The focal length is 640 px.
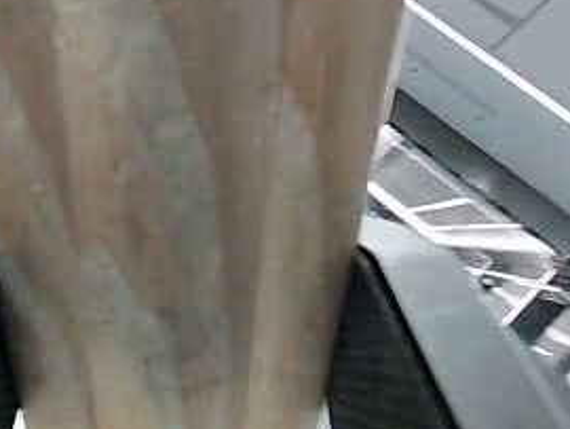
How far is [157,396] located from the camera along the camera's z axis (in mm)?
78

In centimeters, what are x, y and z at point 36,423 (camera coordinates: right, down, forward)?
(-3.3, 2.8, 8.3)

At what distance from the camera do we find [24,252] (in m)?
0.069

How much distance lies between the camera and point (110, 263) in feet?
0.224

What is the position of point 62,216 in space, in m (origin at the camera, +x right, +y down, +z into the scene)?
(-0.024, 0.000, 0.066)

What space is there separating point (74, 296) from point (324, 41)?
39mm

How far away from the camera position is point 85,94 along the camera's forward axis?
2.35 inches

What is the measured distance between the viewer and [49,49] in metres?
0.058

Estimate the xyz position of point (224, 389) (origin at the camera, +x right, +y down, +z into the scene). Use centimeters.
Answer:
(-0.8, 2.1, 7.9)

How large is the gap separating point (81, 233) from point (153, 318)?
0.043 feet

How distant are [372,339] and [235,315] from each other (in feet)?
0.049

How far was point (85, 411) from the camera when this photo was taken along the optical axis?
0.261 feet

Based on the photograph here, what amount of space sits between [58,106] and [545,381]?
52 mm

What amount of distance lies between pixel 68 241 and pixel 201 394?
0.026 meters

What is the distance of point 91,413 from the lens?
3.13 inches

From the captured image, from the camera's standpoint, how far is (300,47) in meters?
0.061

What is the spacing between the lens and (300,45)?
0.061 meters
